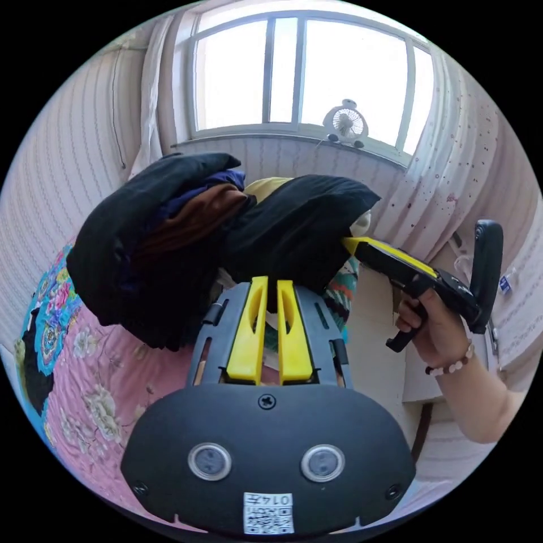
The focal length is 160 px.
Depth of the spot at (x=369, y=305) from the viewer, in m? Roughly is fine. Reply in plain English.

The distance between the lens and the spot at (x=369, y=305) is 1.24 m.

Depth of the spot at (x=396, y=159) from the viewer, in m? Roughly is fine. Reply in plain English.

The distance between the lens and the spot at (x=396, y=159) is 0.76 m.

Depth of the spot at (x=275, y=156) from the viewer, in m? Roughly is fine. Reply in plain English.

The distance between the lens and the spot at (x=275, y=156) is 1.06 m.

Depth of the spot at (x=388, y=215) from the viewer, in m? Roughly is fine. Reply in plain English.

The distance between the lens and the spot at (x=388, y=215) is 1.01 m.

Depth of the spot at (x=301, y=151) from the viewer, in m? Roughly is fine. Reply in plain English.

The distance between the lens and the spot at (x=301, y=151) is 0.97 m.

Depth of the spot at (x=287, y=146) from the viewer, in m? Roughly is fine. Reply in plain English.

The distance between the lens and the spot at (x=287, y=146) is 0.97 m.

